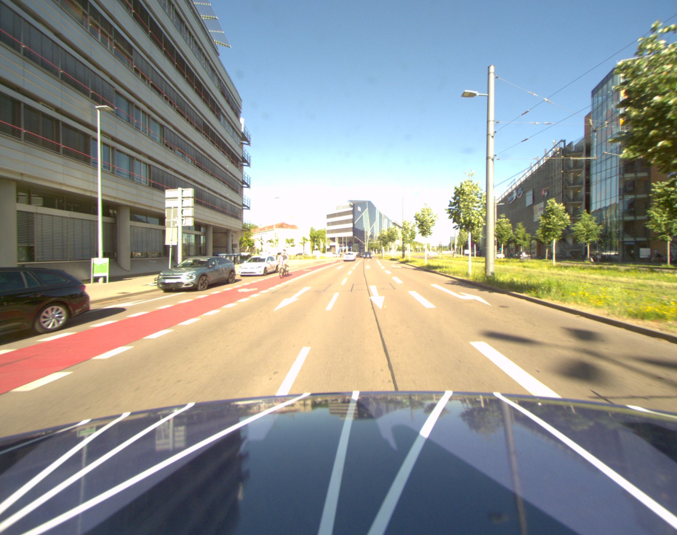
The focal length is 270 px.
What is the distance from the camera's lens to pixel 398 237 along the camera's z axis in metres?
50.1

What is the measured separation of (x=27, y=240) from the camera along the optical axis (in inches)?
496

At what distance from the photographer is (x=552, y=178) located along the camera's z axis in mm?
59365

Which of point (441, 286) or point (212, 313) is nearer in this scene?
point (212, 313)

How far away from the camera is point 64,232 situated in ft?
46.5

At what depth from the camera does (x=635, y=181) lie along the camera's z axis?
127 feet

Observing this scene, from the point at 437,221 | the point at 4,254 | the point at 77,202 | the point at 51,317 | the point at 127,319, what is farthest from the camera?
the point at 437,221

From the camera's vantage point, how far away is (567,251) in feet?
167

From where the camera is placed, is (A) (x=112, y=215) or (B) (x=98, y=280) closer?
(B) (x=98, y=280)

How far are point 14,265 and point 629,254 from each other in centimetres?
6543

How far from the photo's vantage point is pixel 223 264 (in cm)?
1470

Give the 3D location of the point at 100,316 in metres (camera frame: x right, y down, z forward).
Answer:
(-6.94, 1.41, 8.67)

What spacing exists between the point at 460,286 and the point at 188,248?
24.1m

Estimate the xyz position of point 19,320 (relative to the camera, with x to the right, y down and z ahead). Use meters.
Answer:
(-6.03, 0.98, 5.73)

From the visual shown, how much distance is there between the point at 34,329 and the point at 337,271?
61.4 ft

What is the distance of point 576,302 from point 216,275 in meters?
13.9

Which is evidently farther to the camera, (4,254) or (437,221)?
(437,221)

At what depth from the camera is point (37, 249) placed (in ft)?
42.8

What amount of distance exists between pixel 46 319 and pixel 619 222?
200 feet

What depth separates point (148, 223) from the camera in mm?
20540

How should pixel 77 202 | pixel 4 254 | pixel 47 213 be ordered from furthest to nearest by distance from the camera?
pixel 77 202, pixel 47 213, pixel 4 254

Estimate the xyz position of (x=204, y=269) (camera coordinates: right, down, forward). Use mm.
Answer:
(-6036, 34, 13012)

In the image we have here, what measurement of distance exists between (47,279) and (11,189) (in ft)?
27.5
